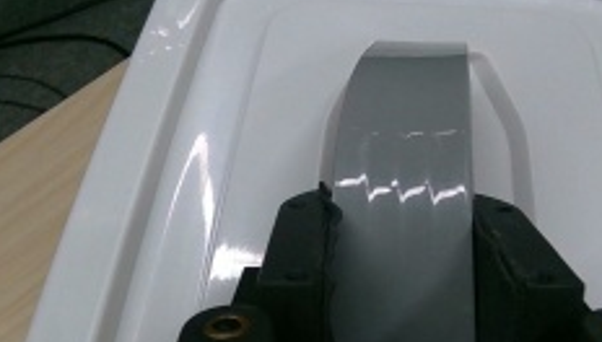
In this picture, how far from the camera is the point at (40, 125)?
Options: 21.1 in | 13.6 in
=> 13.6 in
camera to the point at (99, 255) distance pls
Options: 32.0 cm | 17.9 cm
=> 17.9 cm
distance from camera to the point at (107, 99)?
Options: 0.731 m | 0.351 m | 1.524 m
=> 0.351 m
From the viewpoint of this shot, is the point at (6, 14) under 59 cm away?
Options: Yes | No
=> No
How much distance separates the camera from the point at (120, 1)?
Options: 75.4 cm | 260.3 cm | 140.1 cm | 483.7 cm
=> 140.1 cm
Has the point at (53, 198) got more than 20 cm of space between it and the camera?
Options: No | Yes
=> Yes
